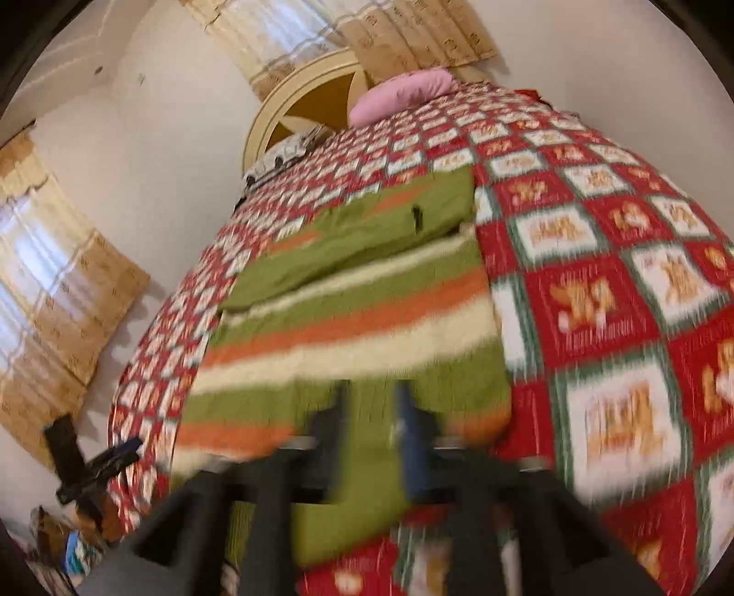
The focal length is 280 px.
From where the picture was taken, the surface at (x=341, y=80) is about one hundred twenty-four centimetres away.
Comparing how far the surface at (x=554, y=330) and the surface at (x=271, y=161) are from the camera, the nearer is the surface at (x=554, y=330).
The real-world distance between the surface at (x=271, y=161) and the surface at (x=252, y=473) is approximately one hundred seventy-four centimetres.
The distance between the lens and the surface at (x=252, y=473) is six centimetres.
Along the camera's viewing axis, the surface at (x=180, y=424) is thirty-one centimetres out.
